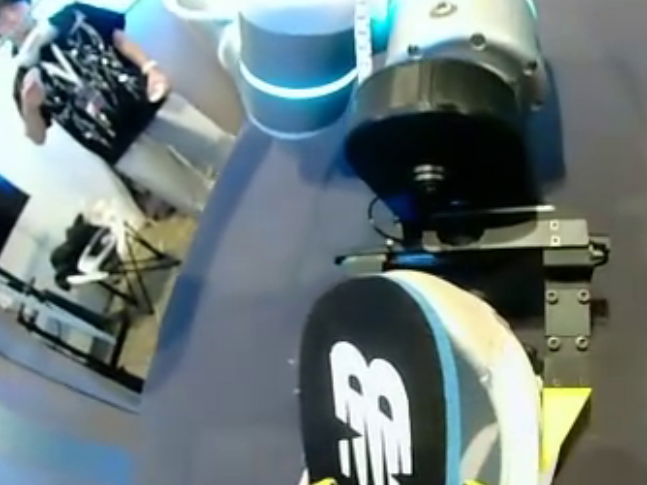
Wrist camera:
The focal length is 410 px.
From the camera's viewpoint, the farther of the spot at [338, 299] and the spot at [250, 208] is the spot at [250, 208].
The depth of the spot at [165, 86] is 1.414 m.
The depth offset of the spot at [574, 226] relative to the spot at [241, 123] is -2.334 m.
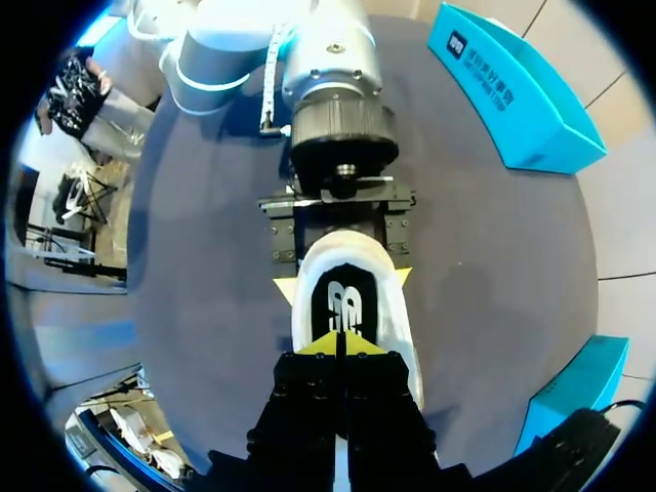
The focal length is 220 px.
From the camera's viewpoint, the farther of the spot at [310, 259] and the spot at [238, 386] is the spot at [238, 386].
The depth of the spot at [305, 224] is 0.236 m.
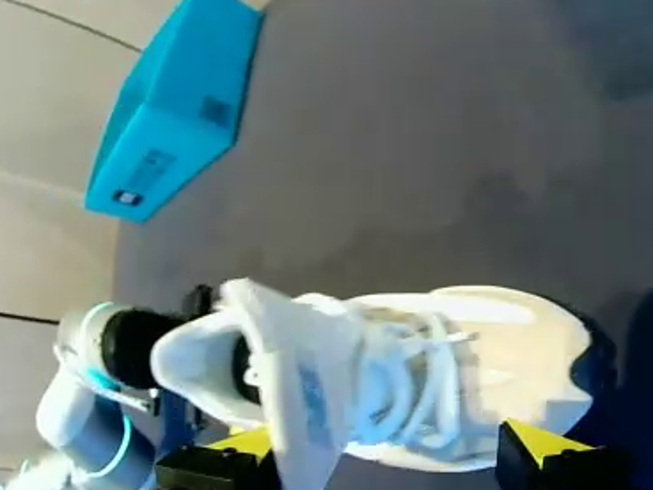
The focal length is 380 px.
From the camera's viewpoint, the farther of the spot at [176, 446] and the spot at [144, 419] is the spot at [144, 419].
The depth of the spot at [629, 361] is 0.143 m.
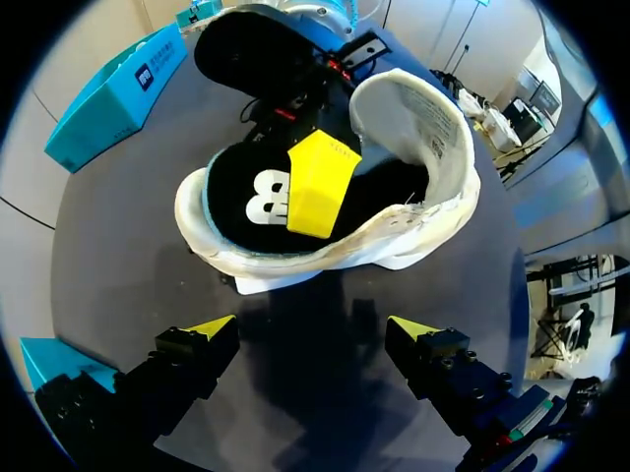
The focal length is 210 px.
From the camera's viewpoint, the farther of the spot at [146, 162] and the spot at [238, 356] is the spot at [146, 162].
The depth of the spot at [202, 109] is 0.254 m.
